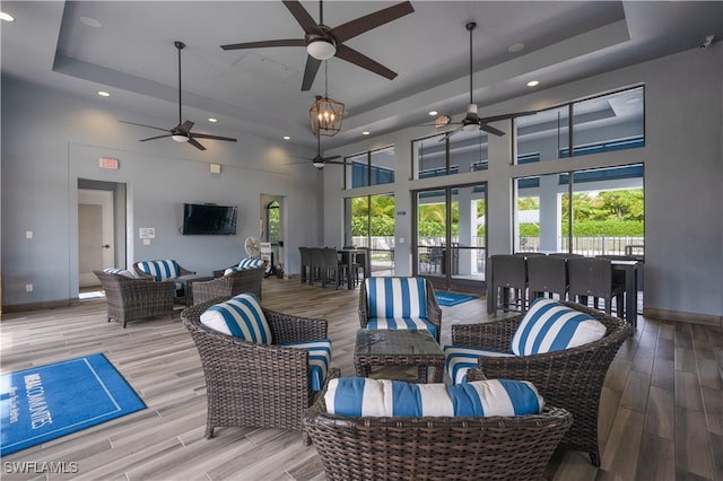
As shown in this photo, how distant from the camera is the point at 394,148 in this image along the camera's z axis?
28.0ft

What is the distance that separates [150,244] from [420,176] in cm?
630

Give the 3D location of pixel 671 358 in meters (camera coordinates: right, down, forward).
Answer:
(3.13, 1.19, 3.38)

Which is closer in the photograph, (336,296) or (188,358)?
(188,358)

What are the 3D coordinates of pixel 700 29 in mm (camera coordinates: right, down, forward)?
(4246, -2635, 4180)

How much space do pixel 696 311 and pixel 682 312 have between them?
14 centimetres

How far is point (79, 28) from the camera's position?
15.1 feet

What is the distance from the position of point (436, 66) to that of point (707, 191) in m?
4.38

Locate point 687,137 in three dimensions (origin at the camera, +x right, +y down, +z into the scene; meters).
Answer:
(4.65, -1.48, 4.77)

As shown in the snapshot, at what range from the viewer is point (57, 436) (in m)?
2.13

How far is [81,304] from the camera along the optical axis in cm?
619

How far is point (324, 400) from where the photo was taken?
3.35 feet

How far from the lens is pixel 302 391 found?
75.8 inches

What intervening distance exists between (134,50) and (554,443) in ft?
22.4

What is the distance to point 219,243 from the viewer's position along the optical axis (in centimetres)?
820

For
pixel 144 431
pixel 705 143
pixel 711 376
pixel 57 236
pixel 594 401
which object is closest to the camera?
pixel 594 401

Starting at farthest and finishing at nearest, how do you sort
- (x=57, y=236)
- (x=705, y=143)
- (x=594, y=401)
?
(x=57, y=236), (x=705, y=143), (x=594, y=401)

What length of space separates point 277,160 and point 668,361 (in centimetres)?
872

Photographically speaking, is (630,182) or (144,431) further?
(630,182)

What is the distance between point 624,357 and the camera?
3.41 metres

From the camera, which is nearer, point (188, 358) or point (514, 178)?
point (188, 358)

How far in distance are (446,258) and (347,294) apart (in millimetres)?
2507

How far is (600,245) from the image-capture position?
7.90 m
